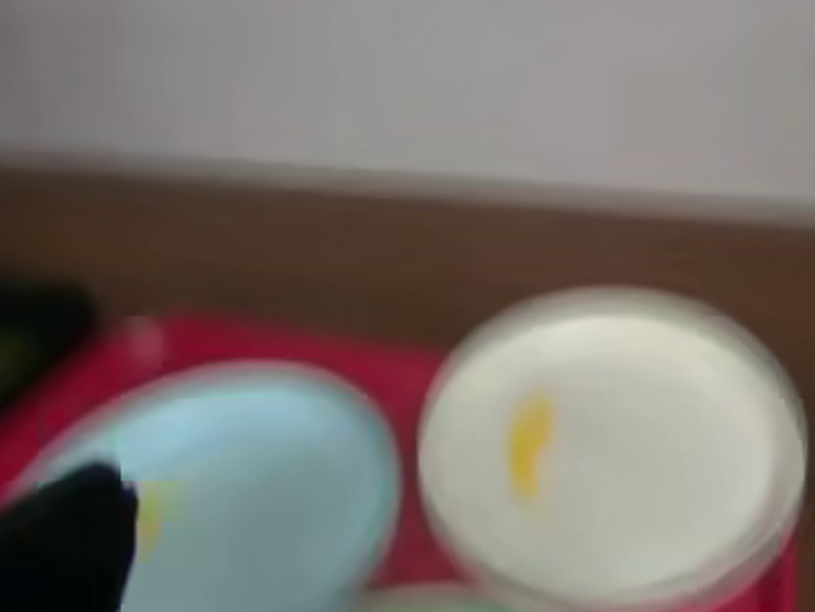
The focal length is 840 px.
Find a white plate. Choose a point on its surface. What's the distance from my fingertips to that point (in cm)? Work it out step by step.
Where the fingertips would meet: at (522, 506), depth ≈ 9.5 cm
White plate: at (615, 425), depth ≈ 43.9 cm
Forward = object depth − fingertip depth = 43.9 − 9.5 = 34.4 cm
Right of the fingertips ≈ 4.8 cm
Down from the fingertips ≈ 8.4 cm
Straight-line distance = √(forward² + right² + down²) = √(34.4² + 4.8² + 8.4²) = 35.7 cm
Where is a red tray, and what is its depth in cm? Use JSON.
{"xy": [140, 345], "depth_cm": 51.6}
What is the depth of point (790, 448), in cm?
40.1
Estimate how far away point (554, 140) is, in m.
0.69
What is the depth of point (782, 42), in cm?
61.0
